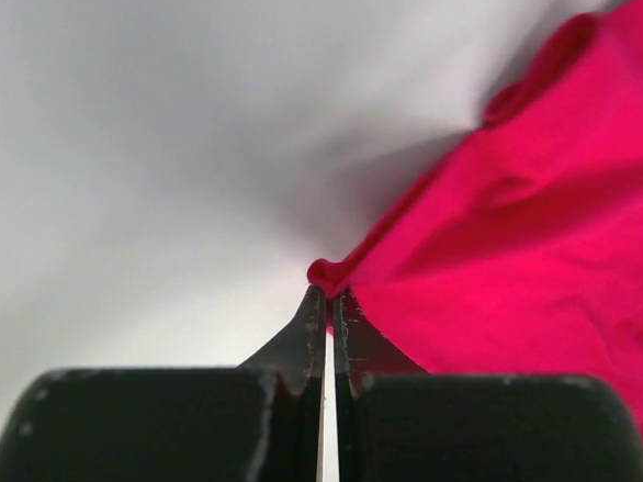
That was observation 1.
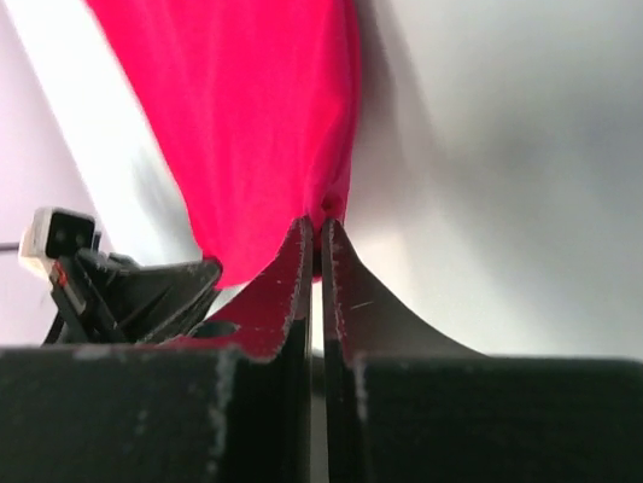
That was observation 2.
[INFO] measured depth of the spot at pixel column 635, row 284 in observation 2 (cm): 11
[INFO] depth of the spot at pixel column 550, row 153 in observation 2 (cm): 12
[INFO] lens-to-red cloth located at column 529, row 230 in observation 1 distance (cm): 18
